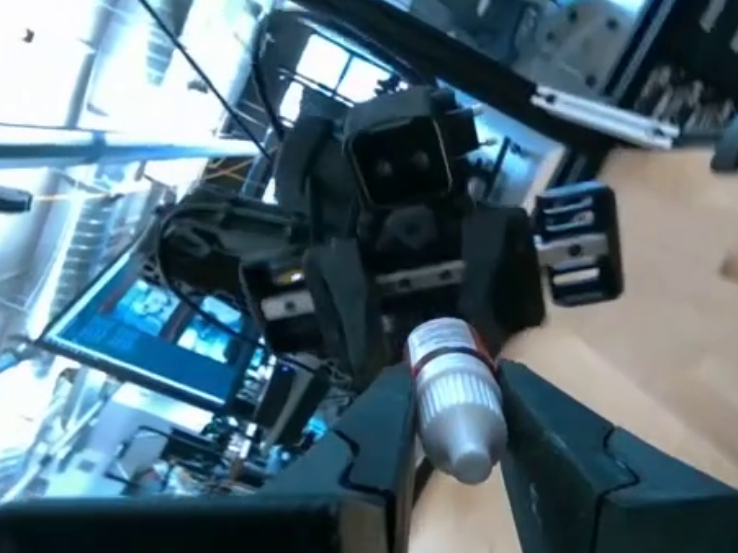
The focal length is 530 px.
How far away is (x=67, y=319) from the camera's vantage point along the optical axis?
3.901ft

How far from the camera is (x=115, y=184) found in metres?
4.413

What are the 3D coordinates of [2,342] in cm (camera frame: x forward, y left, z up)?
(434.7, 290.2, -52.9)

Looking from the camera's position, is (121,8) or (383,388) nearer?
(383,388)

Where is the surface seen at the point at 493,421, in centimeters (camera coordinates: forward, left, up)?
(8.8, -2.1, -2.4)

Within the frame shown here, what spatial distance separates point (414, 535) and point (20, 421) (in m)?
4.886

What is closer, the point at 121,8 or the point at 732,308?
the point at 732,308

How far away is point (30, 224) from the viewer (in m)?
4.088

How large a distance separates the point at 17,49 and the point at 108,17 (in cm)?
75.5

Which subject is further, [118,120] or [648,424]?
[118,120]

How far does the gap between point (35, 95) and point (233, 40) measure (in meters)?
1.525

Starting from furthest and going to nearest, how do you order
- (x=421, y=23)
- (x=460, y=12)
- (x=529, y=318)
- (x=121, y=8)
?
(x=121, y=8), (x=460, y=12), (x=421, y=23), (x=529, y=318)

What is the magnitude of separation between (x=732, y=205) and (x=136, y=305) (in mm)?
1242

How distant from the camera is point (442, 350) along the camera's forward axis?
4.21 inches

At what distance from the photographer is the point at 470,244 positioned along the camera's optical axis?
223mm

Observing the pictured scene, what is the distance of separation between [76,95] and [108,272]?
3.144 m

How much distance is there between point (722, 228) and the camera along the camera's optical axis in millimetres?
356

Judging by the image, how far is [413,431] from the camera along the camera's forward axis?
0.080m

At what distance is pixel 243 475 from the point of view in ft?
14.304

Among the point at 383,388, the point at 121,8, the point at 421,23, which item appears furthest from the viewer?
the point at 121,8

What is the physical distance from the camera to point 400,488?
6.4 cm

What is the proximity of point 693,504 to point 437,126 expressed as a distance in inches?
8.48

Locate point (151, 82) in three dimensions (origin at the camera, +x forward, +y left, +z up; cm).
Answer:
(422.9, 168.1, 150.4)
